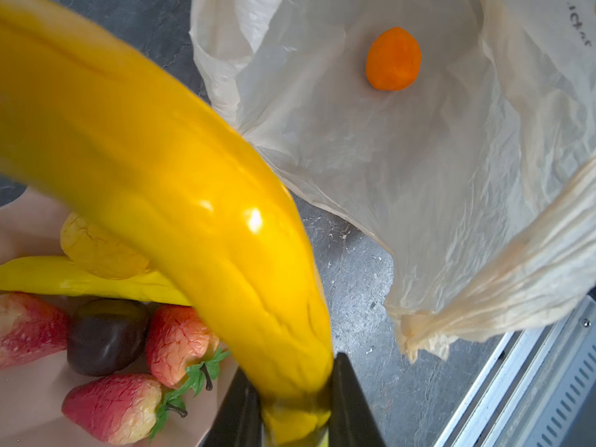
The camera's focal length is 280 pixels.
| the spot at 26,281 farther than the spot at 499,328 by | 9.0 centimetres |
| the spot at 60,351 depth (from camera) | 22.6 centimetres |
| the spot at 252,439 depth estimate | 7.0 centimetres |
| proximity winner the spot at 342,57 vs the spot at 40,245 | The spot at 40,245 |
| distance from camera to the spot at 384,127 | 32.4 centimetres |
